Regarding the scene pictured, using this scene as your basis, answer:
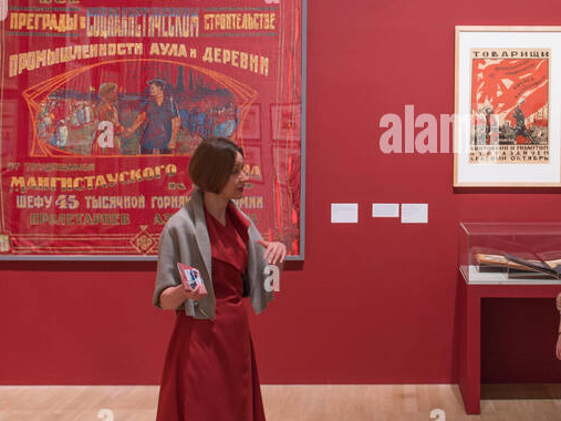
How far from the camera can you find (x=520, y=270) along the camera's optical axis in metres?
6.34

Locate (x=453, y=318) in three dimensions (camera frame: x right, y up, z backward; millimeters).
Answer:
(1267, -796, -6892)

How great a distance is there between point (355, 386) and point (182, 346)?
3216mm

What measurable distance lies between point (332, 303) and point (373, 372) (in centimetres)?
60

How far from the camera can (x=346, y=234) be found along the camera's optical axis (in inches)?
274

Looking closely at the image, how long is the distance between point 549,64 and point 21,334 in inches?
168

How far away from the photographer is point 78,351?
7.18m

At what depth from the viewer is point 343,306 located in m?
6.96

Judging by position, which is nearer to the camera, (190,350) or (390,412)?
(190,350)

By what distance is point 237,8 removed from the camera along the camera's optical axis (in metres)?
6.91

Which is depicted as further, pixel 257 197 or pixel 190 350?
pixel 257 197

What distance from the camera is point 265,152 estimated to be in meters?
6.93

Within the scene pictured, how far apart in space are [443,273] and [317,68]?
69.1 inches

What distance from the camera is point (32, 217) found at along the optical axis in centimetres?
714

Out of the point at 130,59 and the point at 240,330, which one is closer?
the point at 240,330

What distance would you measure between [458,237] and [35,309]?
3.07m

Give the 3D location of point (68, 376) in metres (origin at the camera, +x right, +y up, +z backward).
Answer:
(-1.49, -1.18, -7.20)

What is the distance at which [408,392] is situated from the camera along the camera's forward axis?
22.1 ft

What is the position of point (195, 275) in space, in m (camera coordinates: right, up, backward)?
(-0.32, -0.25, -3.83)

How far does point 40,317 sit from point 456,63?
3495 millimetres

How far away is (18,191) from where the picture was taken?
713cm
